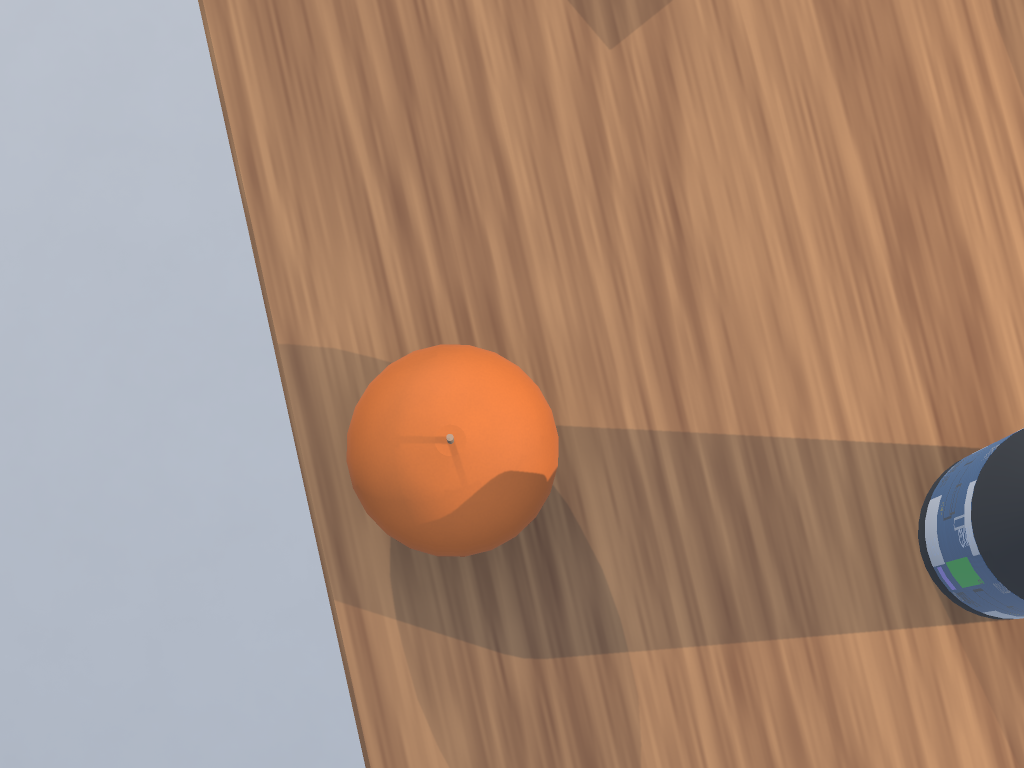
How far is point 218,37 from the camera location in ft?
2.97

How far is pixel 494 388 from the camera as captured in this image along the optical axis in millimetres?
823

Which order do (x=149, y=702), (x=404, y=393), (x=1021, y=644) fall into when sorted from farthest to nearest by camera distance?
1. (x=149, y=702)
2. (x=1021, y=644)
3. (x=404, y=393)

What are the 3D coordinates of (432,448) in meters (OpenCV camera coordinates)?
(-0.028, 0.023, 0.814)

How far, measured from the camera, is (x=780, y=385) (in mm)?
889

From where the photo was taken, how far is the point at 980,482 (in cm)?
77.4

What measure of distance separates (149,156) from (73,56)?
103 millimetres

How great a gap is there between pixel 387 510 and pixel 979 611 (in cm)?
22.4

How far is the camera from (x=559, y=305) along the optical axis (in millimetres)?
893

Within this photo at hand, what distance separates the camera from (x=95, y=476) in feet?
5.99

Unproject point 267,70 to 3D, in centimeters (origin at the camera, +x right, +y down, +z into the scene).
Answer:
(-9.5, -12.2, 90.5)

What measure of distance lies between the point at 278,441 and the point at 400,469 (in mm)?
1023

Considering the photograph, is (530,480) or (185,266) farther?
(185,266)

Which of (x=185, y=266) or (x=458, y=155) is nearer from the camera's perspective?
(x=458, y=155)

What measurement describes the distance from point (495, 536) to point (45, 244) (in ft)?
3.59

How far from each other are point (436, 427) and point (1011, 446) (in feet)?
0.65

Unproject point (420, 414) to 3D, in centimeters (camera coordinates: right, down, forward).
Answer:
(-3.2, 1.1, 81.7)

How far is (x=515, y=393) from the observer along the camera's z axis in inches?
32.58

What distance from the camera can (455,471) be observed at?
814 mm

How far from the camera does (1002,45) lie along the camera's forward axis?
0.91 metres

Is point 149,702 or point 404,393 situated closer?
point 404,393

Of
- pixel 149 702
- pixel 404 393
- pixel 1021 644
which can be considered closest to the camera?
pixel 404 393

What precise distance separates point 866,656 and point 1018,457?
145 millimetres
